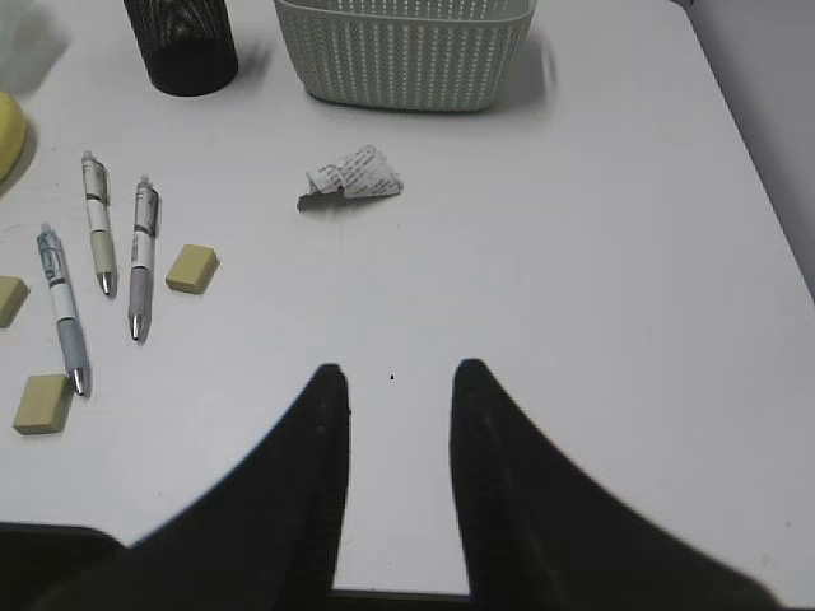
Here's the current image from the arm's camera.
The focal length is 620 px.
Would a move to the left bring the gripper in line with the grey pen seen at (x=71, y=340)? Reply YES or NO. YES
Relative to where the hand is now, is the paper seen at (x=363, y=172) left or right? Hmm, left.
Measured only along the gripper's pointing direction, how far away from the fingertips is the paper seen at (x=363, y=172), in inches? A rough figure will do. Roughly 13 inches.
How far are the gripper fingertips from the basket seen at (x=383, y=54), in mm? Around 391 millimetres, I'd say.
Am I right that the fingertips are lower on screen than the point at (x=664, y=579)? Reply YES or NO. NO.
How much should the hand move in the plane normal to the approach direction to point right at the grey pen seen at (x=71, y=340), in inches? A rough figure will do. Move the gripper 8 inches to the left and 4 inches down.
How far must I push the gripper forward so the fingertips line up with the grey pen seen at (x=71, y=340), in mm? 228 millimetres.
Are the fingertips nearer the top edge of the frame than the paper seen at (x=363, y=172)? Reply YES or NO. NO.
